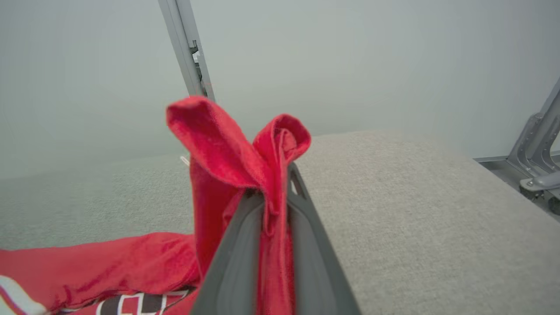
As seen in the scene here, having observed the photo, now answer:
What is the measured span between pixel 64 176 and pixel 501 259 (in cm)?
55.2

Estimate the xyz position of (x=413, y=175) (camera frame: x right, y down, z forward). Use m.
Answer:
(0.161, 0.025, 0.254)

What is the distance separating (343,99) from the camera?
0.589 meters

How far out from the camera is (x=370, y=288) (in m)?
0.155

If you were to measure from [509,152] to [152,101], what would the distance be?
113.4 centimetres

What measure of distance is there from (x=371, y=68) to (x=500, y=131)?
497 millimetres

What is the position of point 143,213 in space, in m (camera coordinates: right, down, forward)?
(-0.149, 0.065, 0.234)

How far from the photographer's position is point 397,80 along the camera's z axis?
0.560m

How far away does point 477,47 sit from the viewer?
1.677ft

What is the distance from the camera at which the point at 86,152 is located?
0.641m

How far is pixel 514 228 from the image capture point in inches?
7.32

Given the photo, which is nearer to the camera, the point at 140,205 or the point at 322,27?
the point at 140,205

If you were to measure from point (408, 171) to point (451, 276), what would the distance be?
0.129 meters

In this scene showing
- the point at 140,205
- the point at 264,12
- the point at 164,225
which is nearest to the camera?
the point at 164,225

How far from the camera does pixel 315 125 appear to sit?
630 mm

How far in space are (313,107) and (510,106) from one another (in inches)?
23.22

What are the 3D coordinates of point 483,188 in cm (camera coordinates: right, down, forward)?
(22.8, 3.8, 23.0)

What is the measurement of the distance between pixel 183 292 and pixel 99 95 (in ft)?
2.032

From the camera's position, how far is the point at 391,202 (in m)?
0.220

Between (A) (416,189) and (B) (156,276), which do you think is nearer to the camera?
(B) (156,276)

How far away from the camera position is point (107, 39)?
1.585 feet

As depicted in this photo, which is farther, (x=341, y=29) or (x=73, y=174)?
(x=341, y=29)

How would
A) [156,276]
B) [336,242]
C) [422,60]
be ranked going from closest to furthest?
1. [156,276]
2. [336,242]
3. [422,60]
